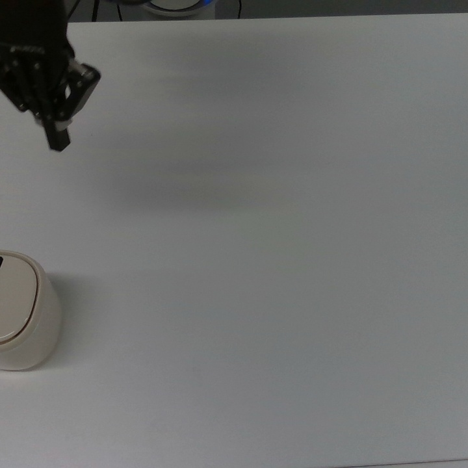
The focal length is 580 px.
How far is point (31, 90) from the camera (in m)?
0.577
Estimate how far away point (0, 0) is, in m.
0.494
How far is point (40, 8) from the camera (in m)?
0.508
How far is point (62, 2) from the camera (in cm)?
52.9
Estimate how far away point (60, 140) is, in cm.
61.8
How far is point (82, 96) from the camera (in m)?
0.564
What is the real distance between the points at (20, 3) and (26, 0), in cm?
0.5
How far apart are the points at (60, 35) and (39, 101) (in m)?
0.082
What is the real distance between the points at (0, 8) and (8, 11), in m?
0.007
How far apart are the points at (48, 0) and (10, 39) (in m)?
0.049
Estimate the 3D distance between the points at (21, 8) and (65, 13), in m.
0.046
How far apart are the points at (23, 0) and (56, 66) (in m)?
0.068
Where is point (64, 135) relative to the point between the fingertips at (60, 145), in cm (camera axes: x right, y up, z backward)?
0.9, 0.7, 2.1
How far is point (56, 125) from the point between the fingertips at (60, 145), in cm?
3.2
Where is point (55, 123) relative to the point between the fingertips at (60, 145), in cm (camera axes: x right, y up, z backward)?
0.2, 1.8, 2.8
